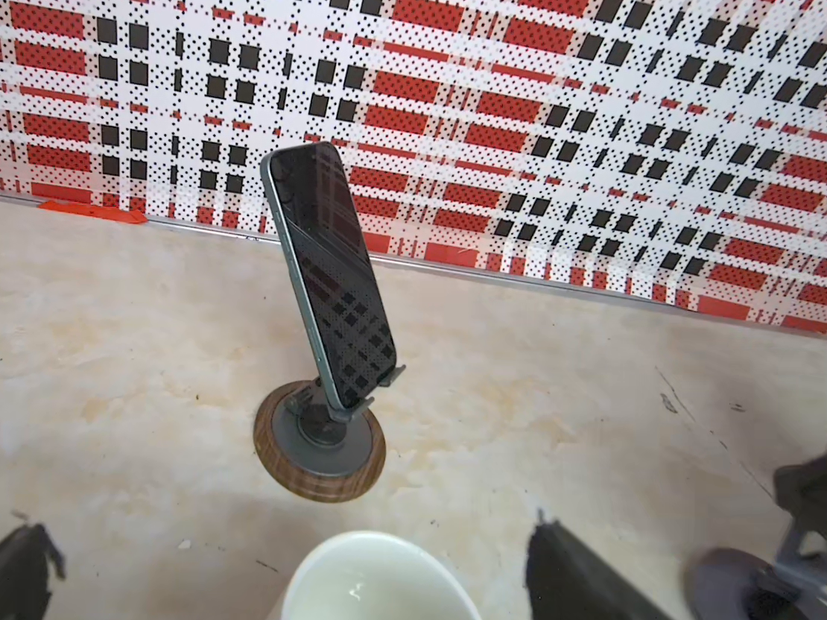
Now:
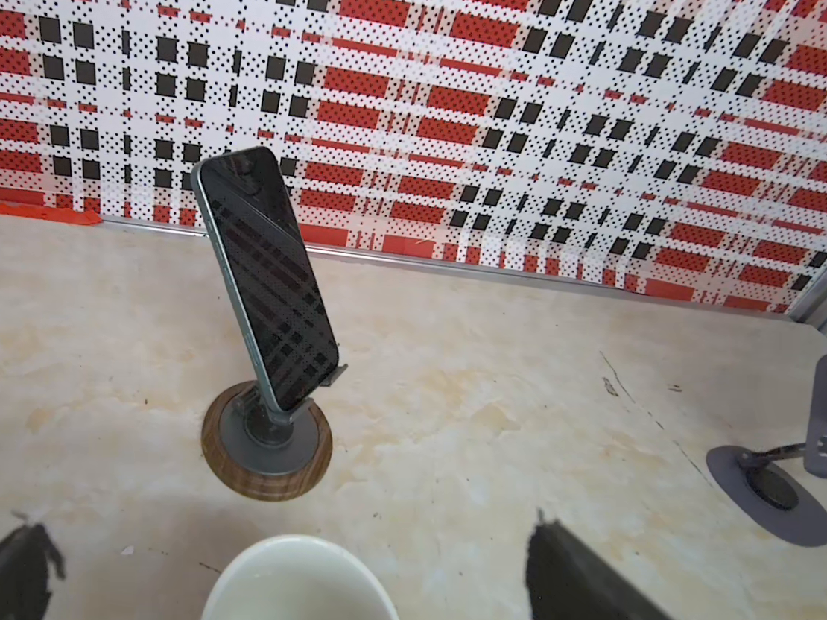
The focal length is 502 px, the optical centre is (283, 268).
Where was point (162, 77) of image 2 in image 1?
[212, 79]
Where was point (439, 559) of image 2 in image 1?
[500, 570]
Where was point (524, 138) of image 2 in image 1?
[575, 146]
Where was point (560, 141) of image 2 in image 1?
[612, 150]
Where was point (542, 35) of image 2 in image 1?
[598, 42]
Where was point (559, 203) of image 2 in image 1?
[609, 214]
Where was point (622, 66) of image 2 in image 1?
[680, 75]
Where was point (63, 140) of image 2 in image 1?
[113, 140]
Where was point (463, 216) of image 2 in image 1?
[509, 225]
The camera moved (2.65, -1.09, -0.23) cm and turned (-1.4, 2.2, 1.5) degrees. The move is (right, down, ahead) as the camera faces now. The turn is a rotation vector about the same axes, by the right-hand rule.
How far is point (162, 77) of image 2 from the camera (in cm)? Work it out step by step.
In image 1: (212, 79)
Lens distortion: small, but non-square pixels can throw off triangulation
Depth ≈ 51.7 cm
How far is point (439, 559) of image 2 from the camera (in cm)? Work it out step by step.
In image 1: (500, 570)
Lens distortion: small, but non-square pixels can throw off triangulation
Depth ≈ 31.6 cm
